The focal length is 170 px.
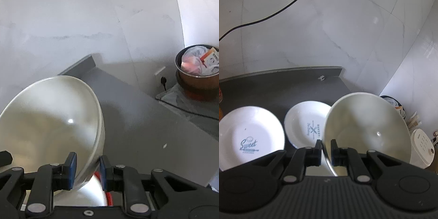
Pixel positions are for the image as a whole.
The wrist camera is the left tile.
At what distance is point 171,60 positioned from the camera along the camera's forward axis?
875 mm

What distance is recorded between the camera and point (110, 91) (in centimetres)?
48.4

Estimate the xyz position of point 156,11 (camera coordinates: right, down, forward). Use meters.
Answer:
(0.220, -0.437, 0.668)

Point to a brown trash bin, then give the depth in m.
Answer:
(201, 78), 0.589 m

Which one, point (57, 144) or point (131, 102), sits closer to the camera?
point (57, 144)

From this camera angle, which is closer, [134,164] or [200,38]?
[134,164]

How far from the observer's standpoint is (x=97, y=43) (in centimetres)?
59.0

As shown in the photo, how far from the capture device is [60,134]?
205mm

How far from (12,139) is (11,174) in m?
0.134

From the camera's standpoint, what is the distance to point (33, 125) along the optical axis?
0.665ft

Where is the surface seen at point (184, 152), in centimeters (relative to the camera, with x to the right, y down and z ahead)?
(14.3, 7.9, 29.8)

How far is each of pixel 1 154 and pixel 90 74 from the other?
461 mm

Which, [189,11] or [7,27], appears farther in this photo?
[189,11]

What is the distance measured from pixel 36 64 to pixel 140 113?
1.144 ft

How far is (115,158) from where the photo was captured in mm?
338

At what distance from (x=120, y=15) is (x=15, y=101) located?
547 mm

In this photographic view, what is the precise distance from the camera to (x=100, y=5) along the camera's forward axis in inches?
20.57

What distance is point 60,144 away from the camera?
0.653ft
